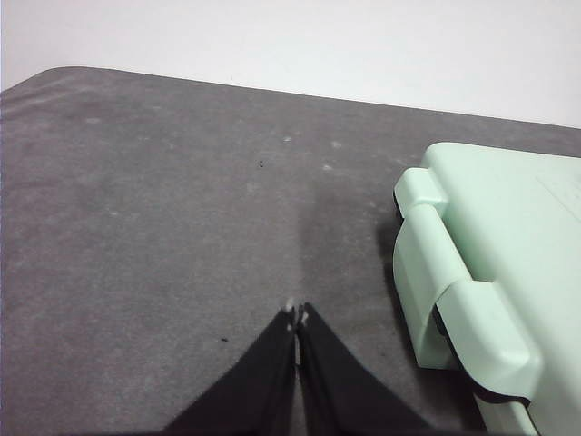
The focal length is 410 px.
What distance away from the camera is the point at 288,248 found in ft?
1.12

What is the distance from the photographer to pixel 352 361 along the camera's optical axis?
0.09 m

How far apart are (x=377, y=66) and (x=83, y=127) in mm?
446

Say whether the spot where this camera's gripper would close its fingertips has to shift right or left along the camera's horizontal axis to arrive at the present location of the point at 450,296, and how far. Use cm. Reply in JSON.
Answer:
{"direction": "right", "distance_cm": 7.6}

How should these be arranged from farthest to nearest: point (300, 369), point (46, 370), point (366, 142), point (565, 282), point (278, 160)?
point (366, 142) > point (278, 160) > point (46, 370) > point (565, 282) > point (300, 369)

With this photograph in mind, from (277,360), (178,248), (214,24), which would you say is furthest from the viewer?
(214,24)

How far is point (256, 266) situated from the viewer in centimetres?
31.7

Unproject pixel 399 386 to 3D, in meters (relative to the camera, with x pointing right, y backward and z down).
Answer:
(0.060, -0.244, 0.099)

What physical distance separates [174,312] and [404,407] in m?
0.22

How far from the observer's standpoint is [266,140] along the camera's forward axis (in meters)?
0.51

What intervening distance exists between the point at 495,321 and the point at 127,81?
626 millimetres

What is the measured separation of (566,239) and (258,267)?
20.1cm

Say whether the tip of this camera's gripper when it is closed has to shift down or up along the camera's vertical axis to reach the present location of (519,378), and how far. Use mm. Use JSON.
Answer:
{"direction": "down", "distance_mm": 37}

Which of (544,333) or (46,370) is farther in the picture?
(46,370)

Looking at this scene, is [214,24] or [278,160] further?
[214,24]

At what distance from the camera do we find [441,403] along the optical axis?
0.780 feet

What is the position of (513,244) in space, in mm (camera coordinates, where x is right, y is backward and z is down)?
(116, -223, 14)

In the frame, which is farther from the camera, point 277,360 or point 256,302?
point 256,302

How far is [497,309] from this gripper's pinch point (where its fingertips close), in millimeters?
115

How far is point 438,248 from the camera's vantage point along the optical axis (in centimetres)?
23.8

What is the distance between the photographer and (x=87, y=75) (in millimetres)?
634

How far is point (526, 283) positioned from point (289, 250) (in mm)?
182

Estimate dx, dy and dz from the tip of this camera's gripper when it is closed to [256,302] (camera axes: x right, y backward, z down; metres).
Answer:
(-0.029, -0.162, 0.029)

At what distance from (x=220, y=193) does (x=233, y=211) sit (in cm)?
3.4

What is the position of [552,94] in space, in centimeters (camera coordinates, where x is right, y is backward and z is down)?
(43.2, -70.1, -20.9)

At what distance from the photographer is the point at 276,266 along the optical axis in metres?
0.32

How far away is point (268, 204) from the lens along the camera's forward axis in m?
0.39
